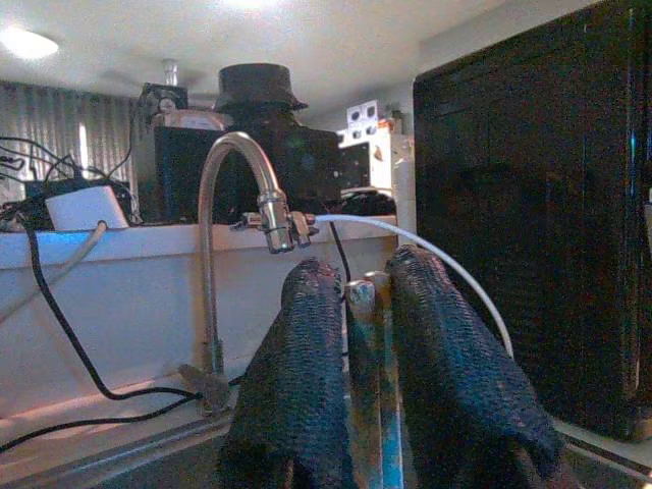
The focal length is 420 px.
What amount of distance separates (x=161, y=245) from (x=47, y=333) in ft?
0.487

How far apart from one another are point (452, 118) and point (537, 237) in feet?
0.627

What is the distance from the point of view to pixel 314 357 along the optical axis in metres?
0.065

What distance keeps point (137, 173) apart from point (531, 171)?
58.1cm

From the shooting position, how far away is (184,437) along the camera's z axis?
460 mm

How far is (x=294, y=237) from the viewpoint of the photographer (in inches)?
14.75

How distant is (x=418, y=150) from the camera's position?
0.597 metres

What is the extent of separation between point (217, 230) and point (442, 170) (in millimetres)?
313

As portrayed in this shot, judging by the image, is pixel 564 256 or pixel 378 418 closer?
pixel 378 418

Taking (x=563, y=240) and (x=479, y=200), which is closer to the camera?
(x=563, y=240)

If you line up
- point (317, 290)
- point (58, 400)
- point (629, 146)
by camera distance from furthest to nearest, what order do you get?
point (58, 400) > point (629, 146) > point (317, 290)

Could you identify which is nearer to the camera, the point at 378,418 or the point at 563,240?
the point at 378,418

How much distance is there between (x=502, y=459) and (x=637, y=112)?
0.451 metres

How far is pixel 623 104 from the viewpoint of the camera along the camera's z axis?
389 mm

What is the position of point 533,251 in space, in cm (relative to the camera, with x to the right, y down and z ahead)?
(23.5, 0.6, 47.1)

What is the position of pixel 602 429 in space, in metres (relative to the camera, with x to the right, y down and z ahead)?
(0.292, 0.196, 0.436)

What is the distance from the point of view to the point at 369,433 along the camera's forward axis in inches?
3.69

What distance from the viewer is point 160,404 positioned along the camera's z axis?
0.501 metres

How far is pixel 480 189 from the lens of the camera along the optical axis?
1.704 ft

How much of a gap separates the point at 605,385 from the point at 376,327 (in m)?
0.456

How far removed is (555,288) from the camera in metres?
0.456

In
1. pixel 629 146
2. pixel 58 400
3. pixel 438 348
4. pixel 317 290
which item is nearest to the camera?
pixel 438 348

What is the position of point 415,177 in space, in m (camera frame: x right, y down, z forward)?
(0.127, -0.100, 0.608)
